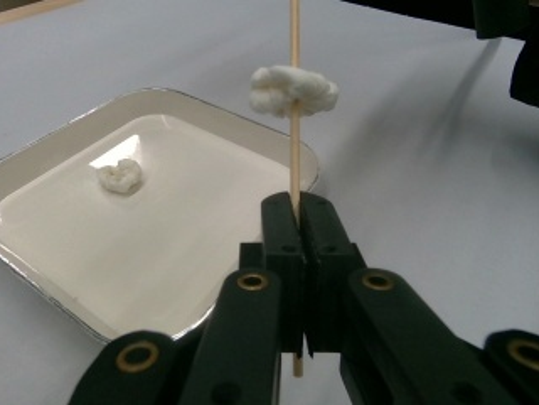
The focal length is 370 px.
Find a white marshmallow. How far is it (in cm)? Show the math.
Pixel: (120, 176)
Edge pixels: (102, 184), (139, 170)
Size in the image = sqrt((139 - 102)^2 + (184 - 170)^2) = 40 px
Actual size: about 2.2 cm
Distance from the camera = focal length * actual size / size in the image = 370 * 2.2 / 40 = 20.4 cm
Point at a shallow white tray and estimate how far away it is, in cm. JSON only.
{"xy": [128, 257], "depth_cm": 18.0}
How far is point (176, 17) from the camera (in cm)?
40.3
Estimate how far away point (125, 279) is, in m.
0.171
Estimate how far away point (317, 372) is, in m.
0.147
